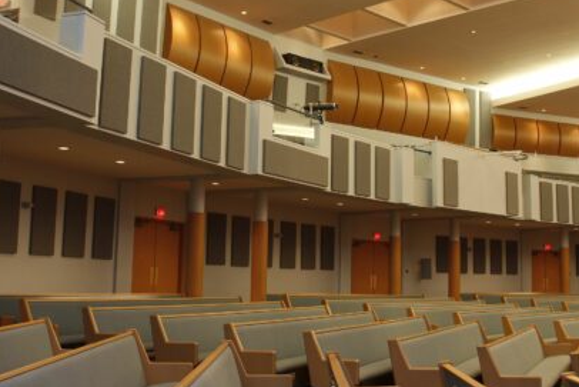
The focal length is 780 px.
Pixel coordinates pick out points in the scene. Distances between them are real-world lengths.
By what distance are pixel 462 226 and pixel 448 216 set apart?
2.78 metres

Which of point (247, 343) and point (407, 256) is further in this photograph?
point (407, 256)

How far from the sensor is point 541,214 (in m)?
20.5

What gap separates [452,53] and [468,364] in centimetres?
1264

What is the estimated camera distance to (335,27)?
17114 millimetres

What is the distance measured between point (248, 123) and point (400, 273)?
7.29m

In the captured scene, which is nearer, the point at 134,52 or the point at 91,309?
the point at 91,309

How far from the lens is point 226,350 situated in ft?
15.5

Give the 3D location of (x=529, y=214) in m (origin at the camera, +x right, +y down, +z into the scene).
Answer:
(6.05, 0.53, 20.09)

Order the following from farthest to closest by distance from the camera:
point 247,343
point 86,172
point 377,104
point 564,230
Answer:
point 564,230, point 377,104, point 86,172, point 247,343

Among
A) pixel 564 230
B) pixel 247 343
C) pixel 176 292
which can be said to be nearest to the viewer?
pixel 247 343

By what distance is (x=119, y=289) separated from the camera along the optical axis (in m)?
13.1

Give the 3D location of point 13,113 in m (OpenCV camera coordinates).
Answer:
(-2.92, -0.84, 8.10)

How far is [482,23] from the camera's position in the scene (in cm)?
1638

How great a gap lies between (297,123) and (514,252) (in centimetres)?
1247

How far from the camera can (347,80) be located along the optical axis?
18.1m

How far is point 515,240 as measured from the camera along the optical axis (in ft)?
77.8

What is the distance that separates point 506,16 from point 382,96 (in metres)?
3.76

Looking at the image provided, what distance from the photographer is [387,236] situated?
788 inches

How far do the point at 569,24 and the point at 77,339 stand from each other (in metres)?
13.4

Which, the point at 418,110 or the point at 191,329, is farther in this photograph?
the point at 418,110

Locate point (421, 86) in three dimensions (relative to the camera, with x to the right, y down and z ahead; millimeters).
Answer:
(3366, -2739, 20013)

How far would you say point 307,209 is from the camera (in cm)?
1791
